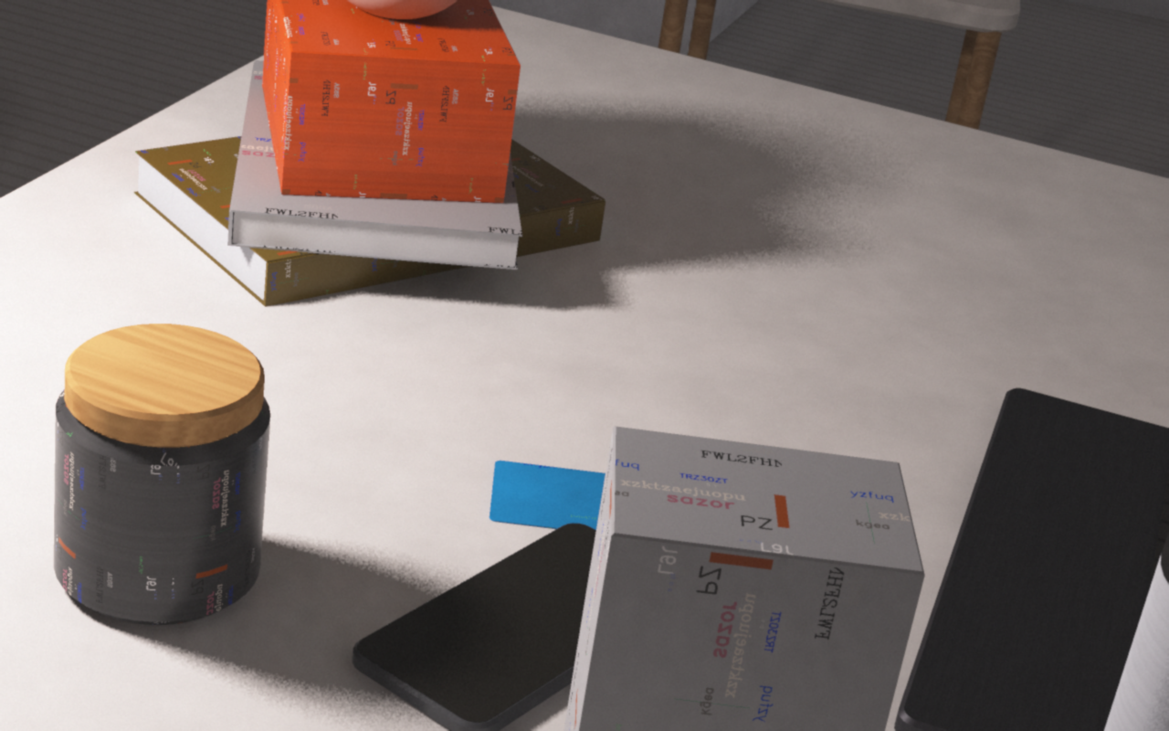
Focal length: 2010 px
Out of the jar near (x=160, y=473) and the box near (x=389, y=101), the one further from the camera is the box.
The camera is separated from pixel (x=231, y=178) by 115.2 centimeters.
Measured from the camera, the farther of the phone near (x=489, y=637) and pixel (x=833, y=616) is the phone near (x=489, y=637).
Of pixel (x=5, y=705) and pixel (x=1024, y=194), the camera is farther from pixel (x=1024, y=194).
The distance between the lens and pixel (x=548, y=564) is 88.2 centimeters.
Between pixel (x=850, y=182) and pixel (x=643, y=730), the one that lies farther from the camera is pixel (x=850, y=182).
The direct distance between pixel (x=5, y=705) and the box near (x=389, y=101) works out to 43.0 centimeters.
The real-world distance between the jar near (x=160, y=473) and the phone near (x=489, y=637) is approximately 15.2 centimeters.
